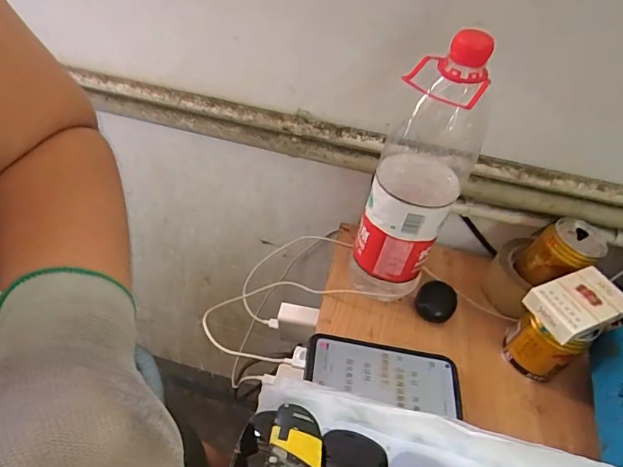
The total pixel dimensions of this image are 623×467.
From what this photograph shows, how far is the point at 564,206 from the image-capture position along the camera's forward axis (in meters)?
0.594

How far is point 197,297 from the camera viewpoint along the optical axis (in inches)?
36.16

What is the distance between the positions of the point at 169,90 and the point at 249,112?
0.348ft

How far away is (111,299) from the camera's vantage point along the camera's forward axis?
22.5 cm

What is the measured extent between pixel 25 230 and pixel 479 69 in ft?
1.163

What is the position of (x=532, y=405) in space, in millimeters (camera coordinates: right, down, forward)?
(239, 188, 525)

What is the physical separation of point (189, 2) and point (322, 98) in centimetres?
18.7

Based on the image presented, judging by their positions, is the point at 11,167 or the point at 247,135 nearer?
the point at 11,167

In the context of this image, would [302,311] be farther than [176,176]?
No

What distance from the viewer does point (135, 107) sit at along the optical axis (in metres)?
0.591

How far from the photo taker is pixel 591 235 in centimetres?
56.9

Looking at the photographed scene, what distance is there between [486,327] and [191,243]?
502mm

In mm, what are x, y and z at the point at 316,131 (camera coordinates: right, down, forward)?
(5, -125, 572)

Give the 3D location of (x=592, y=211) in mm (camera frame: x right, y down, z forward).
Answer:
(341, -26, 592)

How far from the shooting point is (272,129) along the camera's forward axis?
0.582 m

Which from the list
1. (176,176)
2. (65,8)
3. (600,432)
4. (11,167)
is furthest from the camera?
(176,176)

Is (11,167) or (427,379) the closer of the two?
(11,167)

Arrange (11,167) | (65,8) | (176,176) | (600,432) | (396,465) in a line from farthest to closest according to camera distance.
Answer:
(176,176) → (65,8) → (600,432) → (396,465) → (11,167)

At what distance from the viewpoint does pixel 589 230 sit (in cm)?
57.8

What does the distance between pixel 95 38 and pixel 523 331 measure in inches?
24.58

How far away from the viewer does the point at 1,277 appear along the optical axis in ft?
0.819

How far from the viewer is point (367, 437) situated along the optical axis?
0.375 meters

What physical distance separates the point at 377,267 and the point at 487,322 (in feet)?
0.542
